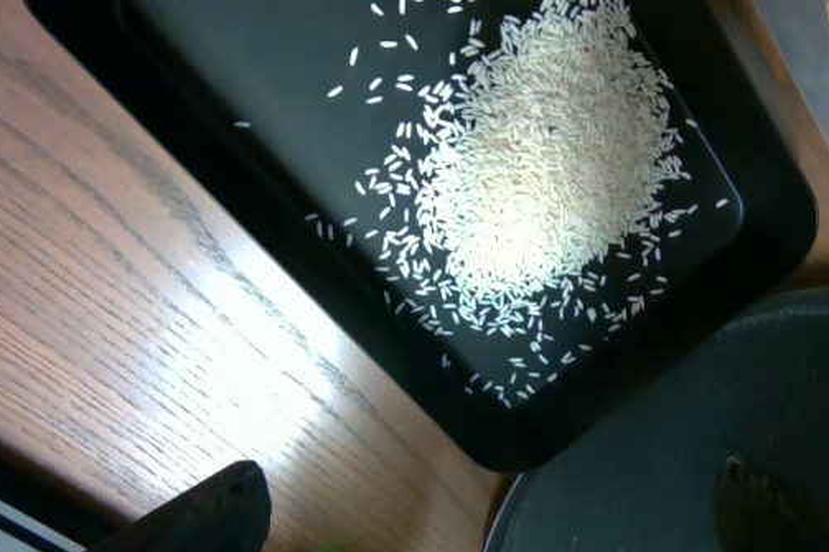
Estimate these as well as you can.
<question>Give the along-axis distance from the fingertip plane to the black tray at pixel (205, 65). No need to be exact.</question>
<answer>16 centimeters</answer>
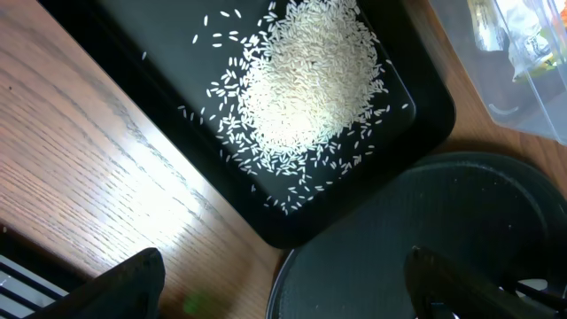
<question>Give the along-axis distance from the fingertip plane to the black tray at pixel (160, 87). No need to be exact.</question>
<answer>16 centimeters</answer>
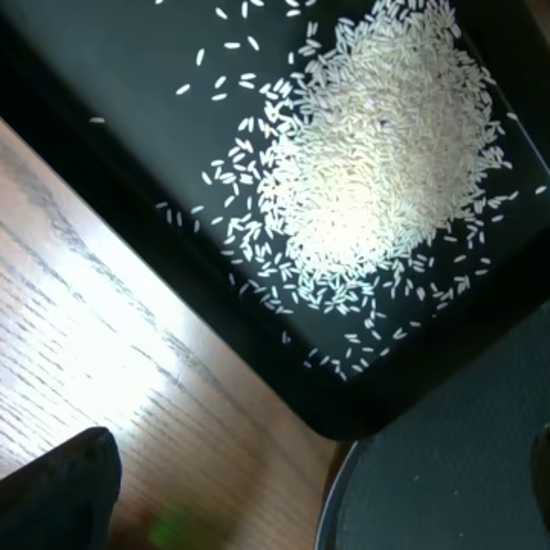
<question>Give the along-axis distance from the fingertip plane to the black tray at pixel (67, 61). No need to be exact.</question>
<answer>16 centimeters</answer>
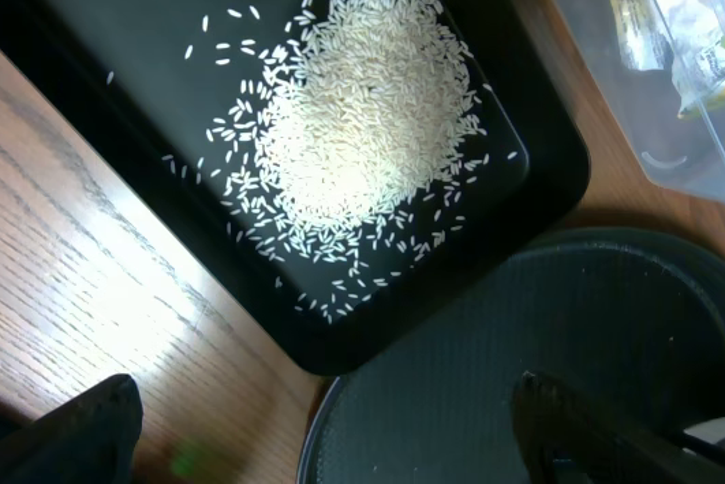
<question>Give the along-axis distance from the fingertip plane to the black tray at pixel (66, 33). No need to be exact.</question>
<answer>16 centimeters</answer>
